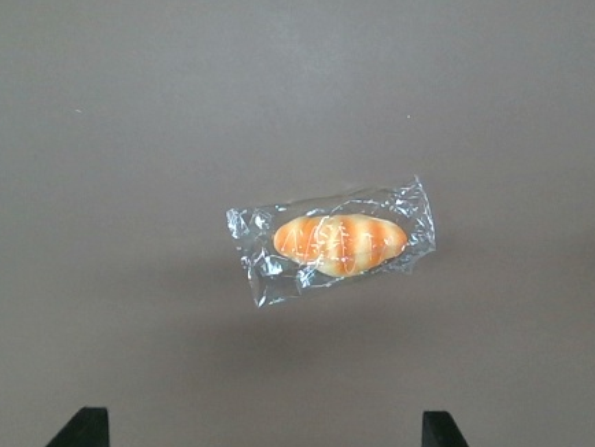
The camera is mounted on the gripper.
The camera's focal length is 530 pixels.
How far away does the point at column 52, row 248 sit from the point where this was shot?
About 54.3 centimetres from the camera.
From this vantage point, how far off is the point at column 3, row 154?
Close to 52.8 centimetres.
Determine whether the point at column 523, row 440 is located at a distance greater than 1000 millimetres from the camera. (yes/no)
No
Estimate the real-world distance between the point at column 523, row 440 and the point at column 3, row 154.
Roughly 62.7 centimetres.
